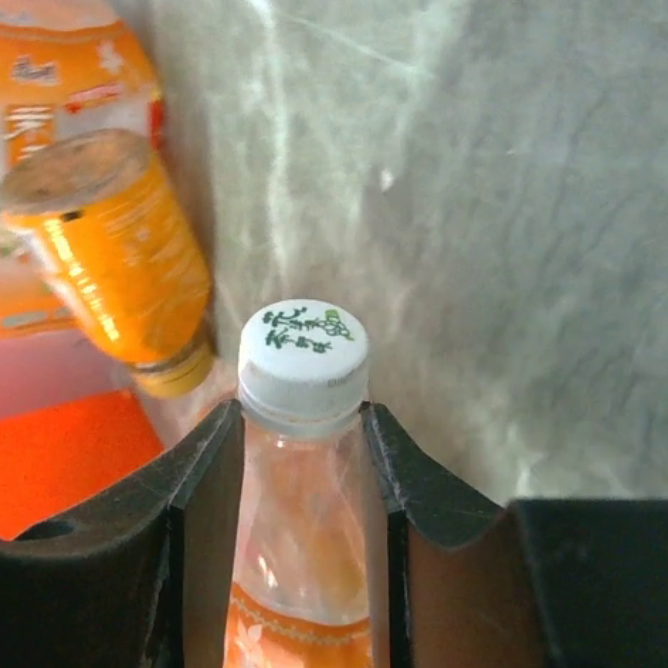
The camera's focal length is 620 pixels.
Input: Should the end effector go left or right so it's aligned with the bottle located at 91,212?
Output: left
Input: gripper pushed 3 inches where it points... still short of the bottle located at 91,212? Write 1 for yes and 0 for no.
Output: 1
